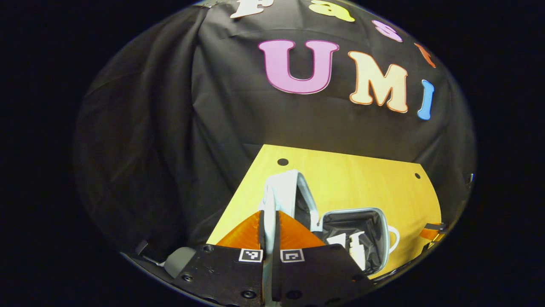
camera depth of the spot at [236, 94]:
58.0 centimetres
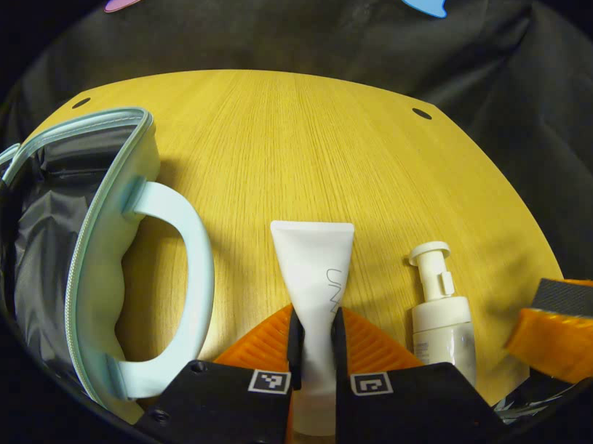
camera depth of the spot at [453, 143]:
39.9 centimetres
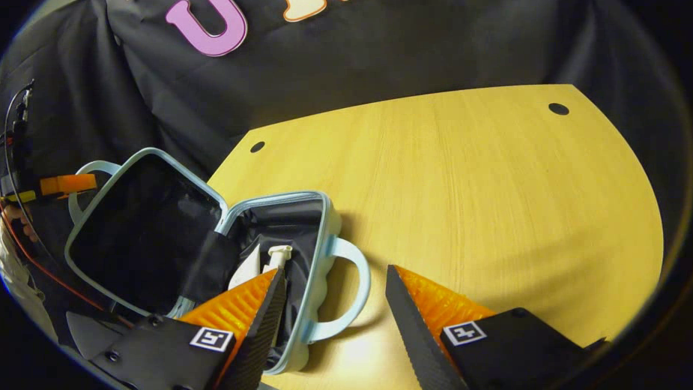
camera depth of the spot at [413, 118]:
56.4 centimetres
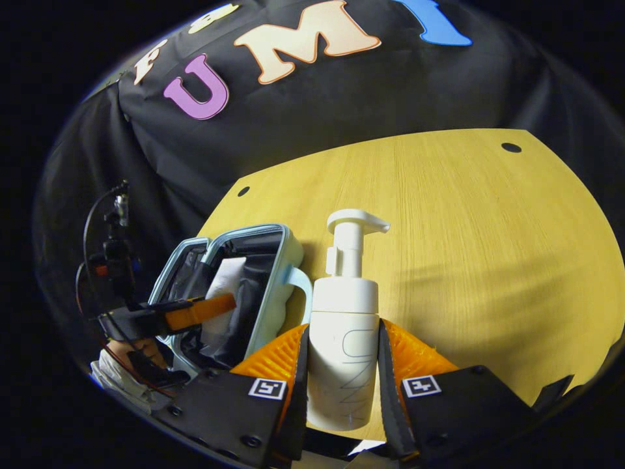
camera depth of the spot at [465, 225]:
27.0 centimetres
